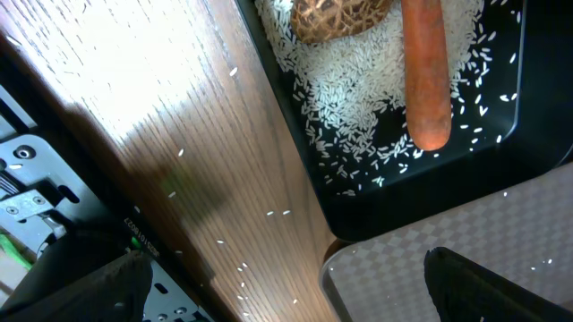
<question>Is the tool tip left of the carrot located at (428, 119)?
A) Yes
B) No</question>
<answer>A) Yes</answer>
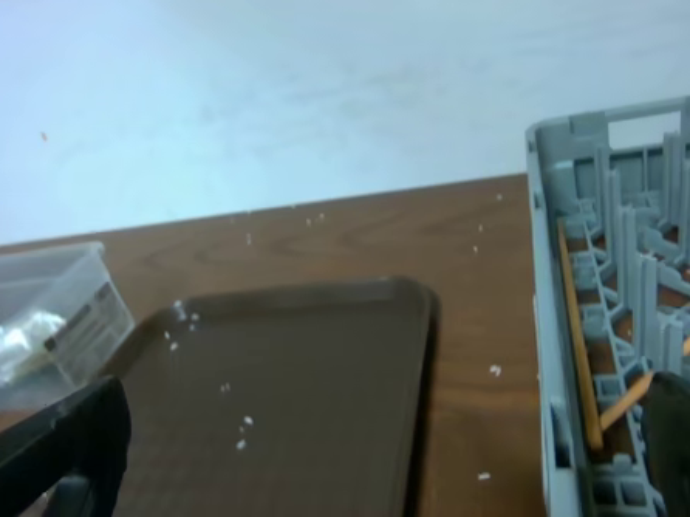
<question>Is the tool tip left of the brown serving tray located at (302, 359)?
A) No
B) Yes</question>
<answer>A) No</answer>
